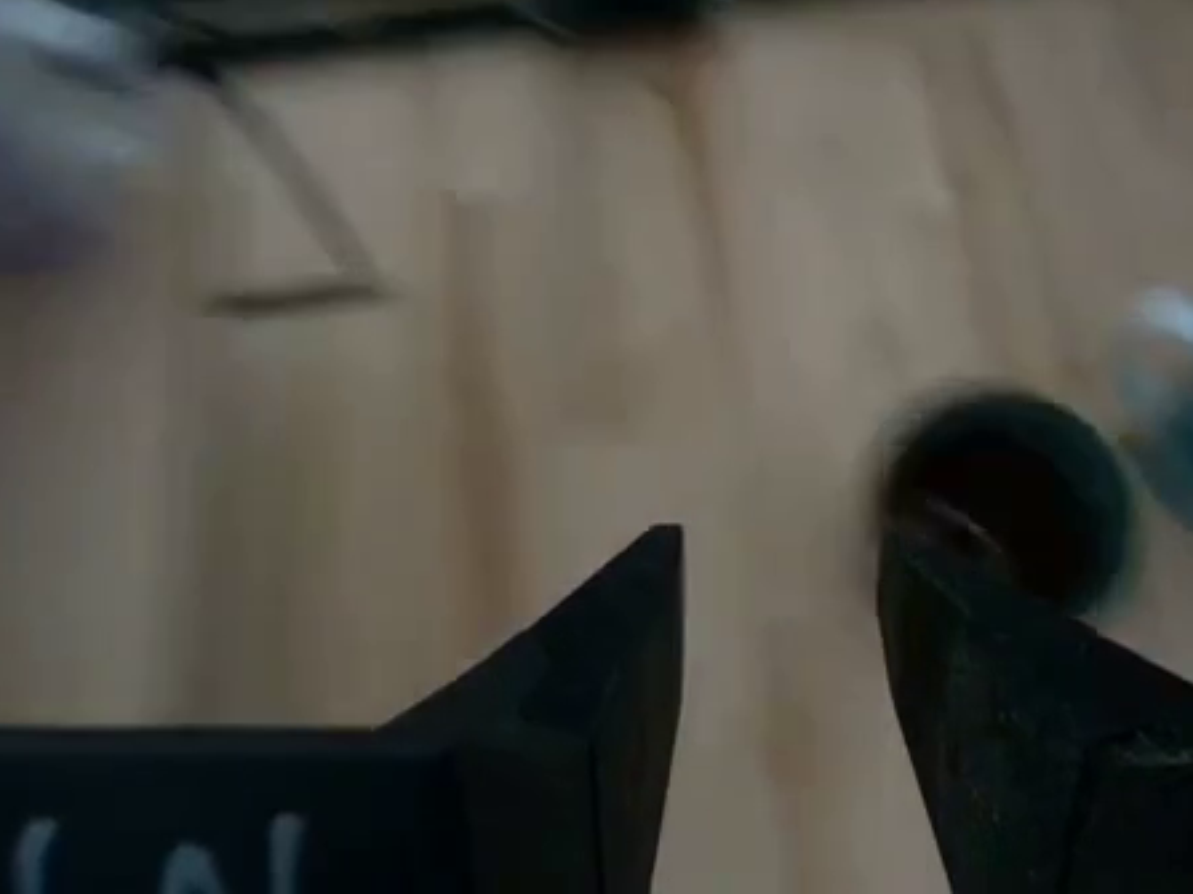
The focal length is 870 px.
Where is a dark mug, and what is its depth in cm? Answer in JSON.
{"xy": [1007, 489], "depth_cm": 37.0}
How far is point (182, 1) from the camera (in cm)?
53.8
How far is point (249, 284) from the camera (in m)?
0.478
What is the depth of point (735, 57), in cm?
52.0
